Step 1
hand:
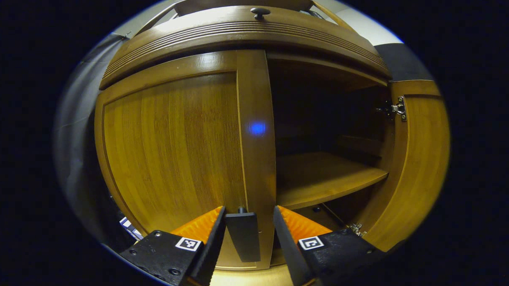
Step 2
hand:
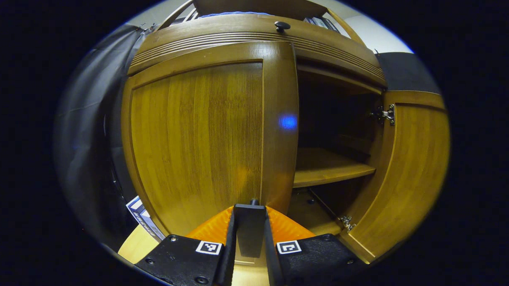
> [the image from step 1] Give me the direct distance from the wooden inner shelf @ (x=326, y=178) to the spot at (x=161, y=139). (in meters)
0.256 metres
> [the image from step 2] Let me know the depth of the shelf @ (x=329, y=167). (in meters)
0.252 metres
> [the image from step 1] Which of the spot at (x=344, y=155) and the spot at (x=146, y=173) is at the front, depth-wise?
the spot at (x=146, y=173)
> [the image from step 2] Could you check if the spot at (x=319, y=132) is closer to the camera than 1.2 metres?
yes
